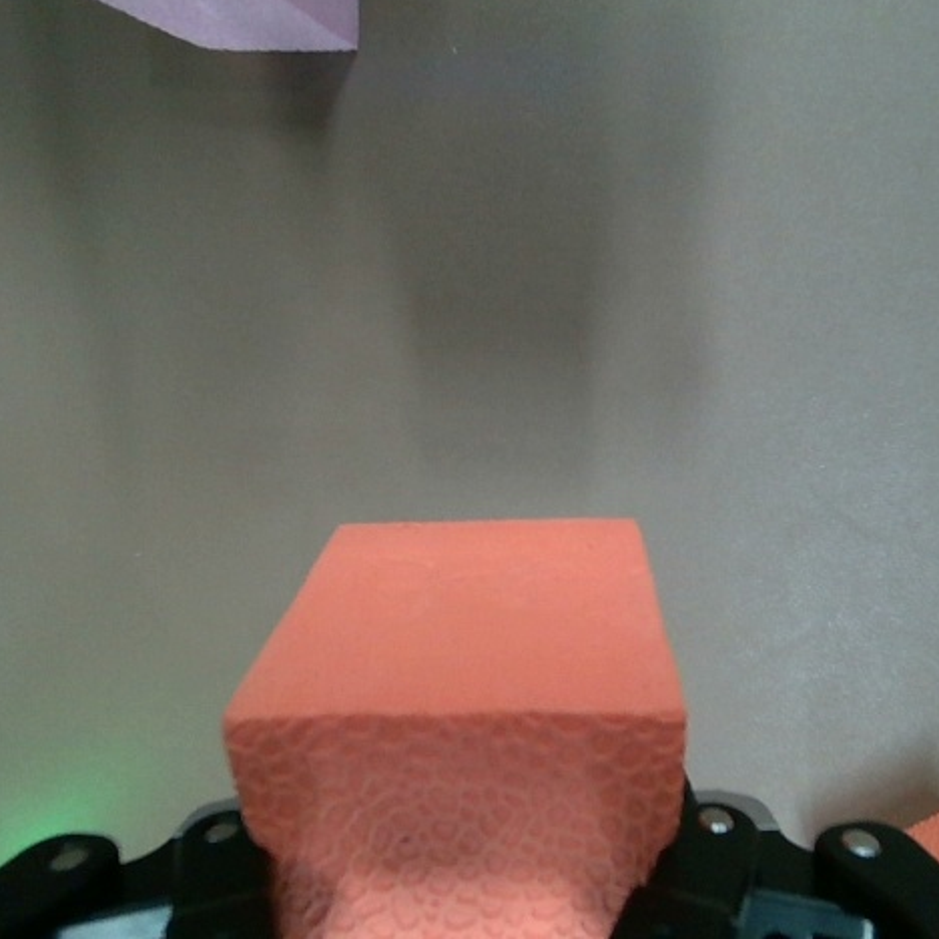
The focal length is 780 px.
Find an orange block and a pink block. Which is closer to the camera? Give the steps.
Orange block: pixel (454, 723), depth ≈ 9.6 cm
Pink block: pixel (209, 11), depth ≈ 23.1 cm
Comparison: 9.6 < 23.1
Closer to the camera: orange block
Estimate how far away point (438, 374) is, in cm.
28.7
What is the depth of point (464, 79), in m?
0.261
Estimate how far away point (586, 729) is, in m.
0.097
